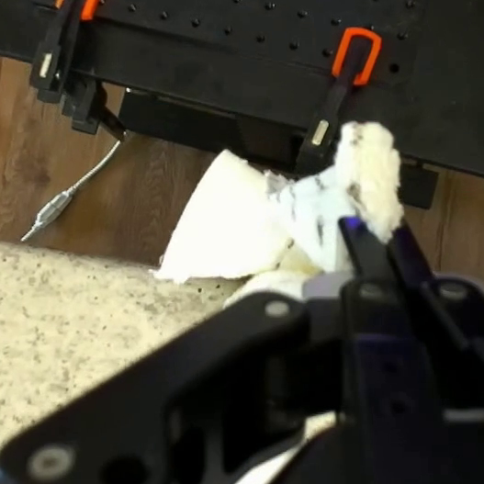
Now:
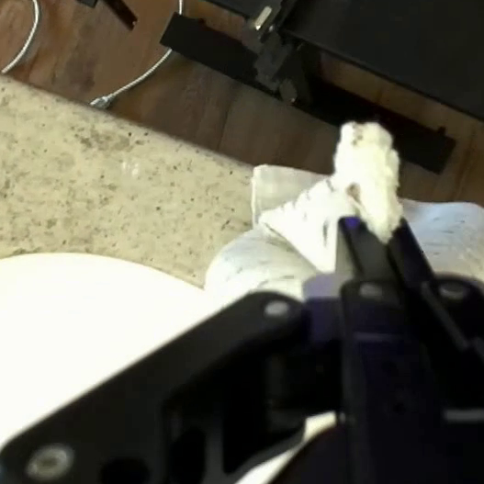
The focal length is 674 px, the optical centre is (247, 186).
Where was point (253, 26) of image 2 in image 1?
[311, 141]
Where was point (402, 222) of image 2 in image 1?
on the gripper
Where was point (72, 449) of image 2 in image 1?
on the gripper
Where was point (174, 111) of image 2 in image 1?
[140, 192]
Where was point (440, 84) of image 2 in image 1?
out of view
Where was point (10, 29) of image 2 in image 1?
out of view
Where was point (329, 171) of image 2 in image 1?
hidden
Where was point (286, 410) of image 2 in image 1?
on the gripper
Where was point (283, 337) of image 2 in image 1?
on the gripper
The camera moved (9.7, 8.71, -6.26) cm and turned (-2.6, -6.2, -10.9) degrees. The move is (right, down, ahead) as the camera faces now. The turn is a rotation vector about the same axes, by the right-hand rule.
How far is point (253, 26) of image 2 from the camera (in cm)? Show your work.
Same point in image 1: (311, 141)
Lens distortion: small
Without the rotation = (311, 141) rotated by (2.6, 6.2, 10.9) degrees = (396, 130)
Parallax in x = 396 - 253 = 143 px
Pixels from centre = 396 - 247 = 149 px
Depth = (focal length × move right - pixels from centre × move ahead) / parallax = (674 × 9.7 - 149 × (-6.26)) / 143 = (6537.8 - (-932.74)) / 143 = 7470.54 / 143 = 52.2 cm
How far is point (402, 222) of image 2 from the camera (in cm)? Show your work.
Same point in image 1: it moves with the camera, so can't triangulate
Estimated depth ≈ 16.3 cm
